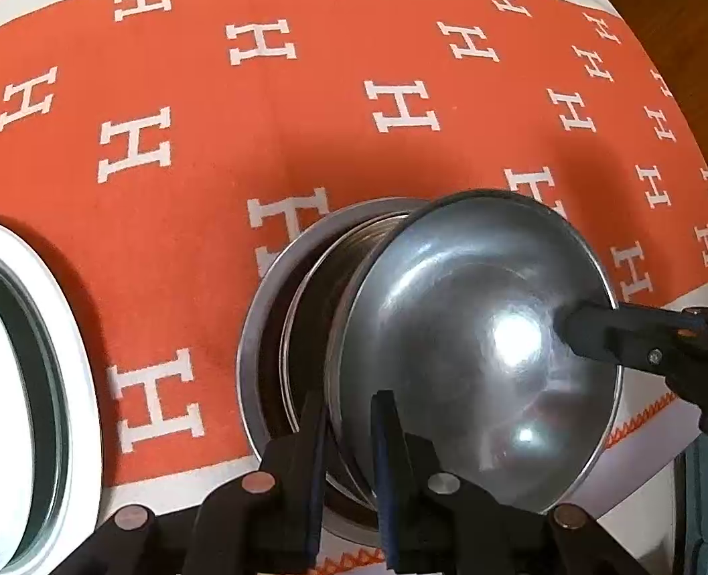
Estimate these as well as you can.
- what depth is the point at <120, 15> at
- It's roughly 22.9cm from the lens.
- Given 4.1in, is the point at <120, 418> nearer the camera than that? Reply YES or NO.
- NO
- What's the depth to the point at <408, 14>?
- Maybe 29.0cm.
